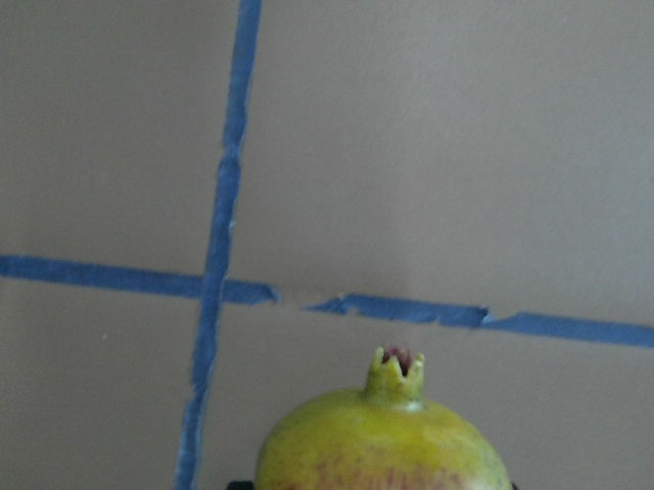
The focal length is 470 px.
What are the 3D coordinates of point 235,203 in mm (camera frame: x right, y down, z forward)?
(-42, -18, 214)

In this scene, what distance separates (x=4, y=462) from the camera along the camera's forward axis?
0.20 metres

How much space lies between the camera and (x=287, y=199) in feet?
0.71

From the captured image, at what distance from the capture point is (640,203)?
0.23m

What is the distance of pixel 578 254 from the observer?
0.742ft

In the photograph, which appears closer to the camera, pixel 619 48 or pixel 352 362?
pixel 352 362

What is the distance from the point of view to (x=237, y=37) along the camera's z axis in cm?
22.1

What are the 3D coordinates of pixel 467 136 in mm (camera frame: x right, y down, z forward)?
(67, -51, 226)

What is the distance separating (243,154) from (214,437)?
12.6cm

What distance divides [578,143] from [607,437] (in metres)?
0.14

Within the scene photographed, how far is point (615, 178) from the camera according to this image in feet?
0.76

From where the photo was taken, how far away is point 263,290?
0.21 m

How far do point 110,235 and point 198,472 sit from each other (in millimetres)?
110

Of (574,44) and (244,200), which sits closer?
(244,200)

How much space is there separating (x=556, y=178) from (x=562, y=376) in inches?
3.70

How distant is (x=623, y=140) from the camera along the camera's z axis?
0.765ft

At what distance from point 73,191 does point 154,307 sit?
0.207ft

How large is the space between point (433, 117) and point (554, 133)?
6.0cm

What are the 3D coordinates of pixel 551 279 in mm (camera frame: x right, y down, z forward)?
(106, 17, 224)

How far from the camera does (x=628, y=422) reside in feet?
0.73

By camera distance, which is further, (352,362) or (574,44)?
(574,44)
